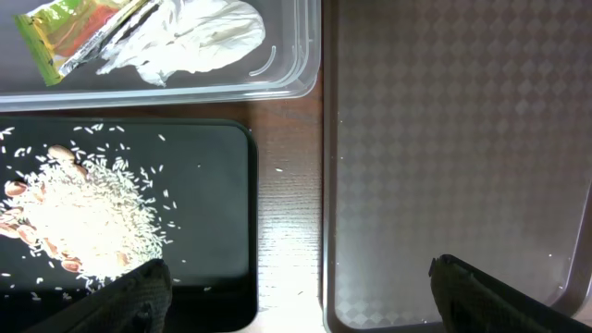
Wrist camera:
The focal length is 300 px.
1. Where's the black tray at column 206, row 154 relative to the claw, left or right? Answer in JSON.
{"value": "left"}
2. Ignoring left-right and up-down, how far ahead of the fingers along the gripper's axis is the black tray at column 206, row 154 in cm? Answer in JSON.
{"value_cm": 16.8}
